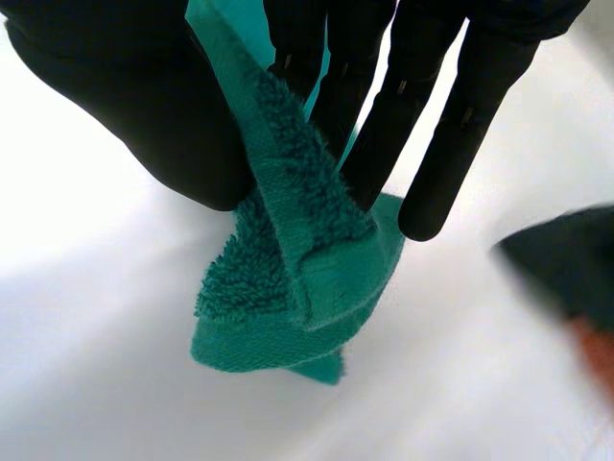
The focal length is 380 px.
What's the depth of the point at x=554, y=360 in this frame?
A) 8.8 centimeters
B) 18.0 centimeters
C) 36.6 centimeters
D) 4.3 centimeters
C
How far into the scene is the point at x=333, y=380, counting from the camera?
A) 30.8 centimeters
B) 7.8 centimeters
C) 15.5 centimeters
A
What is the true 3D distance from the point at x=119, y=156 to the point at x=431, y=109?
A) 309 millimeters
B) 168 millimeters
A
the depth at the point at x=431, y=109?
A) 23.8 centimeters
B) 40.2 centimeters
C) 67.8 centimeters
B
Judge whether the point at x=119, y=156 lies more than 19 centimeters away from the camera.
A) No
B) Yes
B
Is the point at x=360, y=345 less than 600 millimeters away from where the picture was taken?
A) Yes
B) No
A
